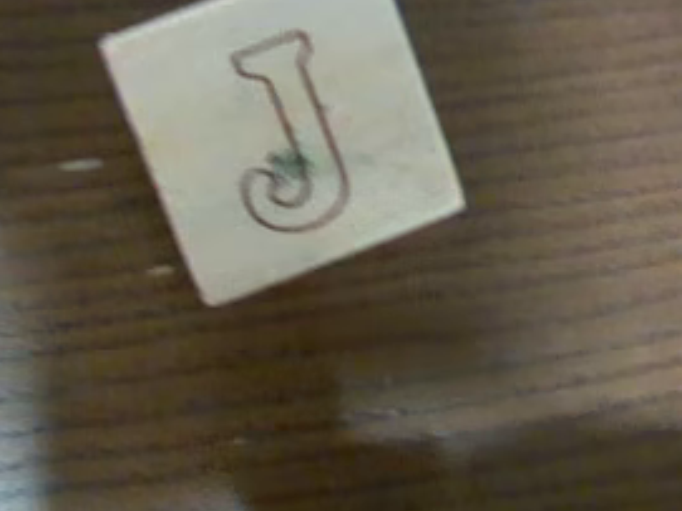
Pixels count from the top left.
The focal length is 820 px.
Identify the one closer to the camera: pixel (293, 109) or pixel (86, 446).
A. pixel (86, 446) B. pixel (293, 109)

B

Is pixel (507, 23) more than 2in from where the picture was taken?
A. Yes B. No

A

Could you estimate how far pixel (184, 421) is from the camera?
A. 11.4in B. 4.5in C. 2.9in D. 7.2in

B

